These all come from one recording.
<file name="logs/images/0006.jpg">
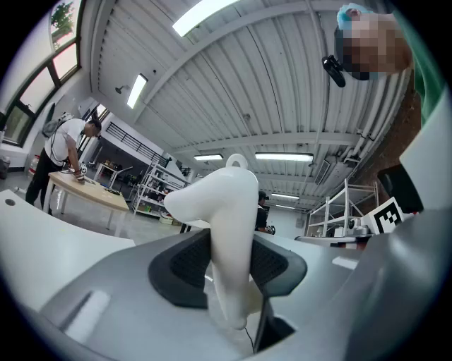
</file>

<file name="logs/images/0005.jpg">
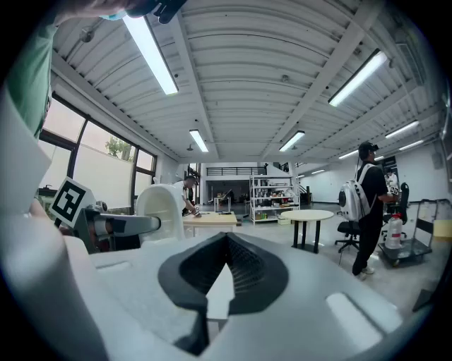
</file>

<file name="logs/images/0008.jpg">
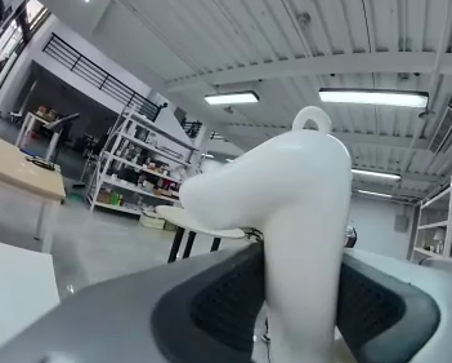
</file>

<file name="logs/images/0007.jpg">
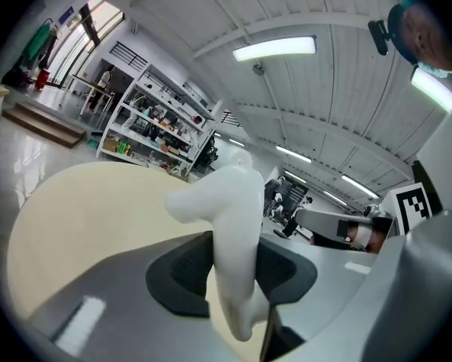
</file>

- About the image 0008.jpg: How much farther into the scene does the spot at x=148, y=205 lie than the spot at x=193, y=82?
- 1.13m
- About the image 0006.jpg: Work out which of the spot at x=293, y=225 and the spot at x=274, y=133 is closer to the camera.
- The spot at x=274, y=133
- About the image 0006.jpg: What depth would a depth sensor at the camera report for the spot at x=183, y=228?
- 1.84m
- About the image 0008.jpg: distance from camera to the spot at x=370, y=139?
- 2.75m
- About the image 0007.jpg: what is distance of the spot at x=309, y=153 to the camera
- 3.26m
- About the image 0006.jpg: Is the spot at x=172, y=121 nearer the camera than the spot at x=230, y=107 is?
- No
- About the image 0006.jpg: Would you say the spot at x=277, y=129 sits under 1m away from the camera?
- No
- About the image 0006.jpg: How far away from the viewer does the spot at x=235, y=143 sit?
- 2.50m
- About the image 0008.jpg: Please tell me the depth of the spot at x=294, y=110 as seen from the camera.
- 3.20m
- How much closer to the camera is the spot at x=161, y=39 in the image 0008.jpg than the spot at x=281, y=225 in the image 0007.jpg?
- 2.53m
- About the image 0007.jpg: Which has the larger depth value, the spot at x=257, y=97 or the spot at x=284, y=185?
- The spot at x=284, y=185
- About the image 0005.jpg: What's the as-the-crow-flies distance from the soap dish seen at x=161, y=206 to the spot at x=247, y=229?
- 3.57m
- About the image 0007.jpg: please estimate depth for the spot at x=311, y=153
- 3.15m
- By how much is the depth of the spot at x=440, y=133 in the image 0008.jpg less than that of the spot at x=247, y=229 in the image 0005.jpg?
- 1.80m
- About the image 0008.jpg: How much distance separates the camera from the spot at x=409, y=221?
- 4.17m
